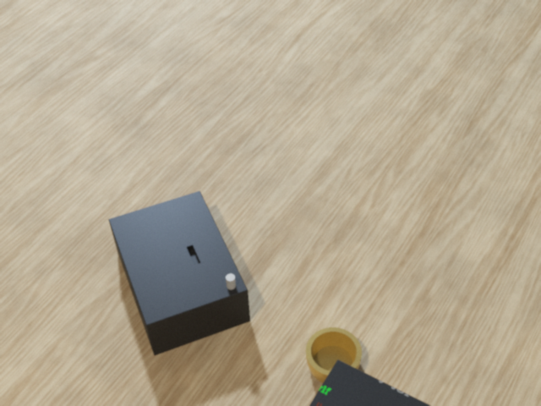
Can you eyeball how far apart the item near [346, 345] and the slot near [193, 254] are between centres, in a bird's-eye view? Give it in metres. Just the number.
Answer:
0.132
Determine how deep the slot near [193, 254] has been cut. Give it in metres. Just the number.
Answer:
0.005
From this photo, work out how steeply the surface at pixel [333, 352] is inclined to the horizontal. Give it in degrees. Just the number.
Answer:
0
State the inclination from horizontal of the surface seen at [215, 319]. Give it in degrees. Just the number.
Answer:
90
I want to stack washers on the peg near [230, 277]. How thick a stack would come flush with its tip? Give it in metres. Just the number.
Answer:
0.011
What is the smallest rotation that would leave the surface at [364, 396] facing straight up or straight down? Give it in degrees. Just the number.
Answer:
0
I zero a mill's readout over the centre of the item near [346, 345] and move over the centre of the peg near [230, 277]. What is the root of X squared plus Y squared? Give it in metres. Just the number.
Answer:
0.089
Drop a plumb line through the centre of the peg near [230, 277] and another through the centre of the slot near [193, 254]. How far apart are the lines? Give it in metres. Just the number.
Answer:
0.044
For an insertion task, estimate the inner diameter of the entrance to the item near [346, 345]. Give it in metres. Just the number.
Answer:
0.034
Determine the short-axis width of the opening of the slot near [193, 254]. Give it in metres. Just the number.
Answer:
0.005
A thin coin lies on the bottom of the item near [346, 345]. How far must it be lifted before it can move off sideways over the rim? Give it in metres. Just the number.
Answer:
0.017
